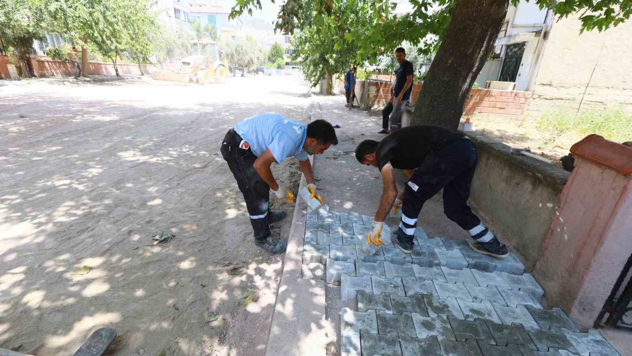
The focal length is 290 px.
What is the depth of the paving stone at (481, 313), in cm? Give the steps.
Edge pixels: (457, 300), (501, 322)
True size: about 37.9 cm
Apparent size = sqrt((501 - 457)^2 + (322 - 300)^2) = 49 px
Depth = focal length * true size / apparent size = 290 * 37.9 / 49 = 224.3 cm
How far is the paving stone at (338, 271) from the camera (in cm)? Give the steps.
Edge pixels: (325, 269), (354, 269)
True size: about 25.8 cm
Apparent size = 354 - 325 = 29 px
Depth = focal length * true size / apparent size = 290 * 25.8 / 29 = 258.0 cm
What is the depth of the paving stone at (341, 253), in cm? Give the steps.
Edge pixels: (329, 253), (356, 252)
True size: about 25.9 cm
Apparent size = sqrt((356 - 329)^2 + (253 - 252)^2) = 27 px
Depth = focal length * true size / apparent size = 290 * 25.9 / 27 = 278.2 cm
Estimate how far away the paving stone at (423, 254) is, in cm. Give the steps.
Edge pixels: (410, 257), (437, 257)
True size: about 26.2 cm
Apparent size = 437 - 410 = 27 px
Depth = focal length * true size / apparent size = 290 * 26.2 / 27 = 281.4 cm
